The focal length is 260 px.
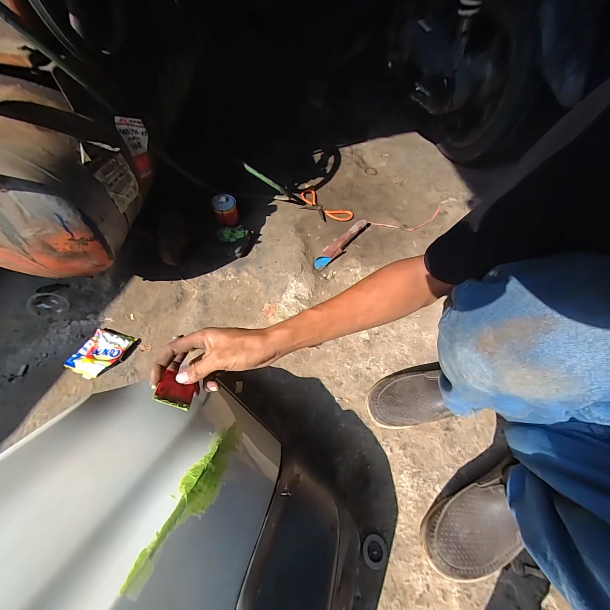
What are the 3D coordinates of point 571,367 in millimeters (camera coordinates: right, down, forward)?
(160, 37, 154)

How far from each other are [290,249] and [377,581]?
74.5cm

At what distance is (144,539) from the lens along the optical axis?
0.238m

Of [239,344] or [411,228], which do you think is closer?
[239,344]

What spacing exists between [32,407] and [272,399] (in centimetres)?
51.8

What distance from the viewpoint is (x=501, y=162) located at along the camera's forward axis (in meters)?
0.953

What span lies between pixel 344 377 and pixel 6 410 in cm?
72.9

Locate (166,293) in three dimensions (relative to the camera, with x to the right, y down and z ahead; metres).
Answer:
(-0.388, -0.034, 0.722)

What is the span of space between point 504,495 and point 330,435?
298 mm

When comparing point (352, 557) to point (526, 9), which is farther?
point (526, 9)

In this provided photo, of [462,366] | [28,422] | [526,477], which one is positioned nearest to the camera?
[462,366]

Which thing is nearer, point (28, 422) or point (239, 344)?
point (239, 344)

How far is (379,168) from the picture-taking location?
1059 mm

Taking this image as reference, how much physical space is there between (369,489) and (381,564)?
0.104 metres

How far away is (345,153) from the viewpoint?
1087 millimetres

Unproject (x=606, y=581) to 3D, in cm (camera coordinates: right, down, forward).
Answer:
(24.4, 22.4, 20.8)

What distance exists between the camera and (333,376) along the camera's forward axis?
1.968 feet

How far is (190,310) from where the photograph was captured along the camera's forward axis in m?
0.701

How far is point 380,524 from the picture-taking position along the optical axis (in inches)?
18.38

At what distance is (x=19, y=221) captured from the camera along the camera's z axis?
1.262 feet

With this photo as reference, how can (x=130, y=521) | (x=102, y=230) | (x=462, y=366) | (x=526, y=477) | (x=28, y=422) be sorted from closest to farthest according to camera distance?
1. (x=462, y=366)
2. (x=130, y=521)
3. (x=526, y=477)
4. (x=102, y=230)
5. (x=28, y=422)

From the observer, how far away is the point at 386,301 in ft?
1.263

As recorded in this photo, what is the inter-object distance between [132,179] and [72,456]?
1.627ft
